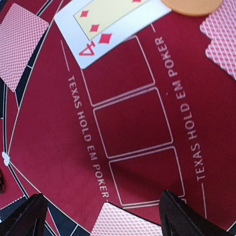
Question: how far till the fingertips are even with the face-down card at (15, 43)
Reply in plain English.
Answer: In the pointing direction, the distance still to close between the jaws and the face-down card at (15, 43) is 106 millimetres.

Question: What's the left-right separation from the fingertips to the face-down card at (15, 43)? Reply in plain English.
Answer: The TCP must translate sideways to align with the face-down card at (15, 43), by 89 millimetres left.

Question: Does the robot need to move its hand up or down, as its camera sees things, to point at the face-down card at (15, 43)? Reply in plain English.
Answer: Per the wrist feed, pointing the jaws at the face-down card at (15, 43) needs a move up.

